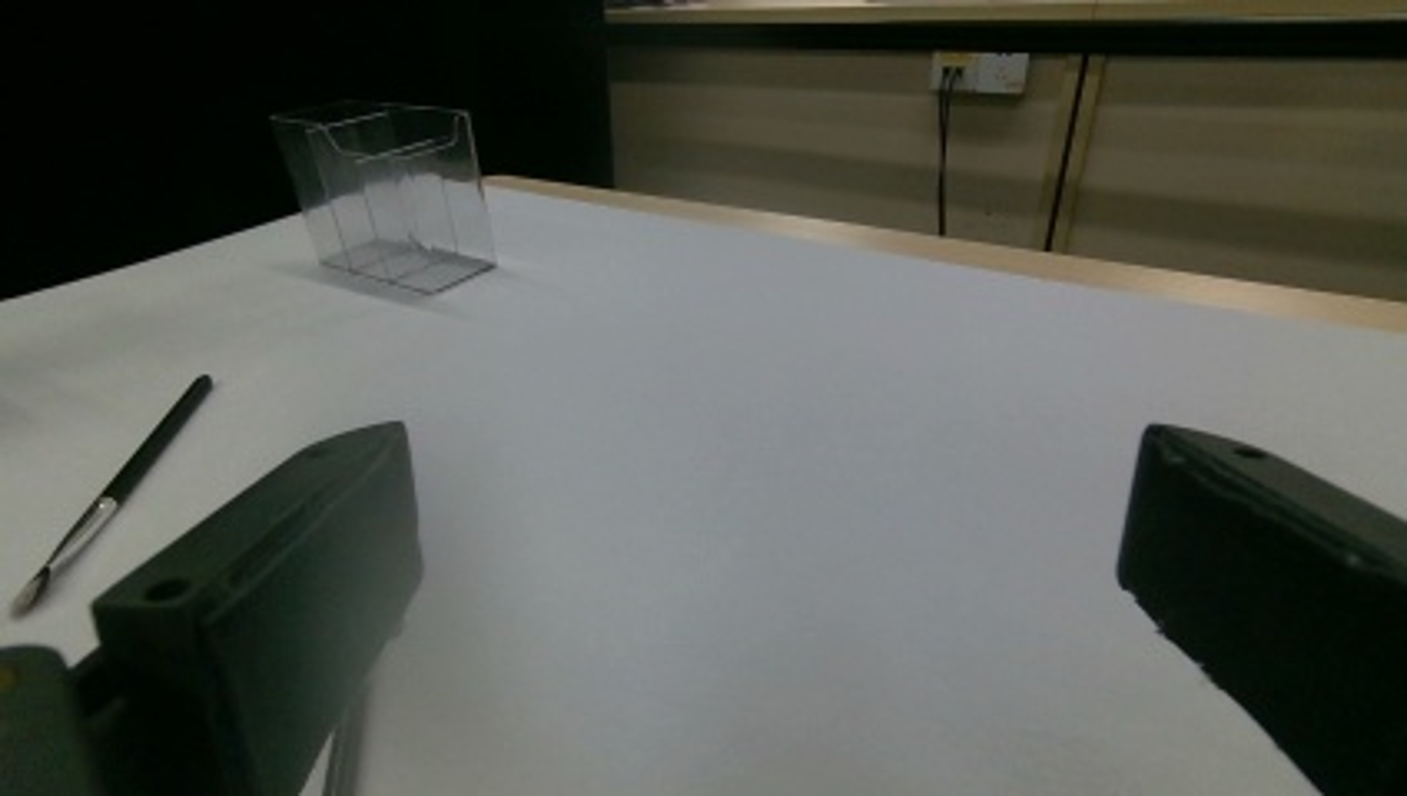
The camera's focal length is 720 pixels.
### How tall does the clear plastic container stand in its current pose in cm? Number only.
9.9

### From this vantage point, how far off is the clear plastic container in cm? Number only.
42.3

